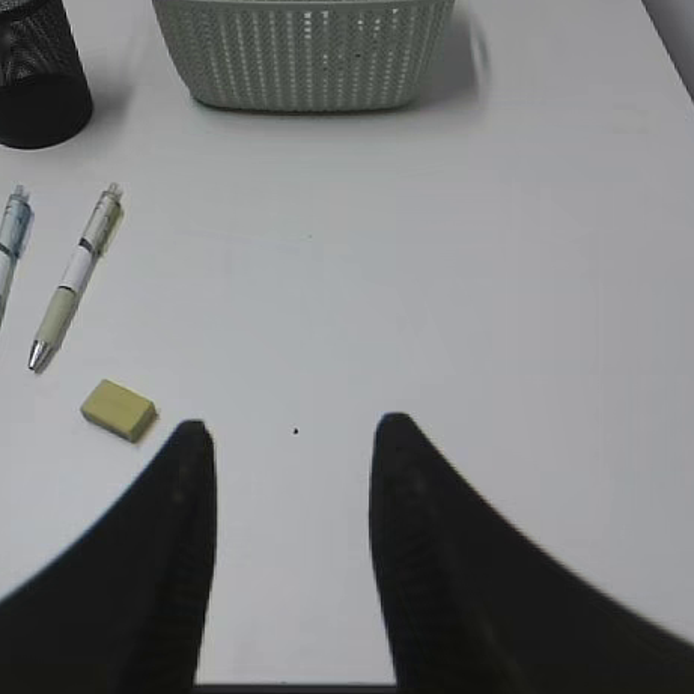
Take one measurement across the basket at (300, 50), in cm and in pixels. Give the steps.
True size ~ 18.0 cm
Edges: (169, 51), (435, 51)
Size in pixels = 435 - 169 = 266 px
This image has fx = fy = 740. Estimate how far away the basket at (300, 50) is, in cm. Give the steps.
Depth = focal length * true size / size in pixels = 740 * 18.0 / 266 = 50.1 cm
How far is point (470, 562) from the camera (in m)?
0.078
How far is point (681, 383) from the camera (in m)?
0.386
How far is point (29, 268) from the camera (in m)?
0.449
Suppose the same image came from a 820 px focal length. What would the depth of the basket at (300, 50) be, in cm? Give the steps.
Depth = focal length * true size / size in pixels = 820 * 18.0 / 266 = 55.5 cm
